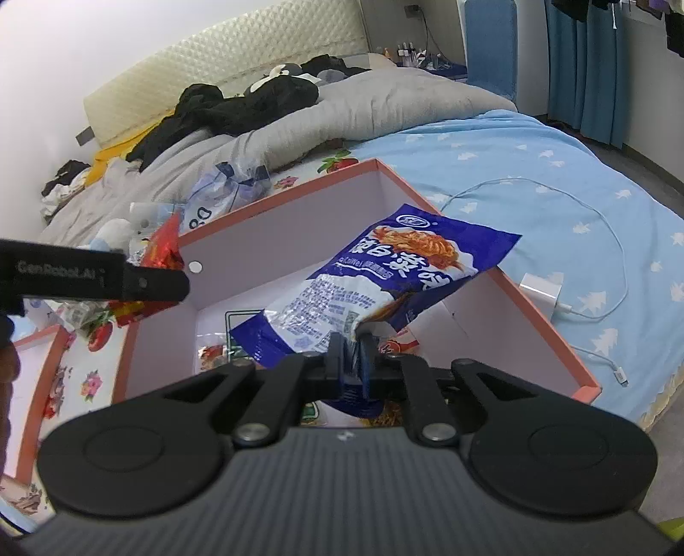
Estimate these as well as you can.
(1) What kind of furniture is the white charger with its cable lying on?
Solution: The white charger and its cable are lying on a bed.
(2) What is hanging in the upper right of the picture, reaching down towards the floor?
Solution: It is a blue curtain.
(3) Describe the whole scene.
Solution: A black gripper is holding a shiny blue and white packet with Chinese writing over an open box with a white inside and orange-pink edges. Another dark arm reaches in from the left near a red and orange packet. Behind them is an unmade bed with a blue patterned sheet, a crumpled grey quilt, dark clothes and a cream padded headboard.
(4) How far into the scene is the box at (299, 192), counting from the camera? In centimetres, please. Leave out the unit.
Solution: 36.3
